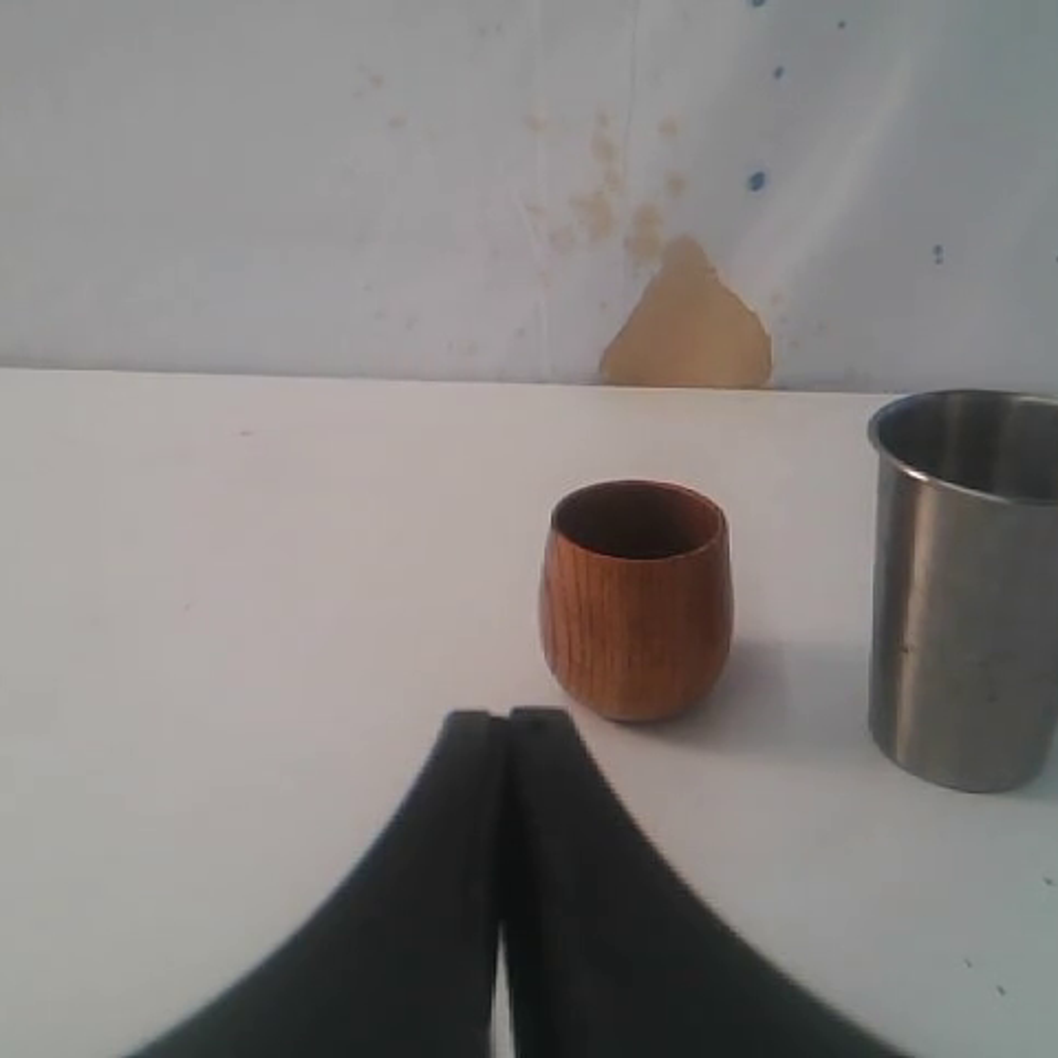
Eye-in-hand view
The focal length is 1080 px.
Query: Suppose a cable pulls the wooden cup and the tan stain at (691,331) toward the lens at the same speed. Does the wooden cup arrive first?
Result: yes
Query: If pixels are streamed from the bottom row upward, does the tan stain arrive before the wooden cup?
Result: no
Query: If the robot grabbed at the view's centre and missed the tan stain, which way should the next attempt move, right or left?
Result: right
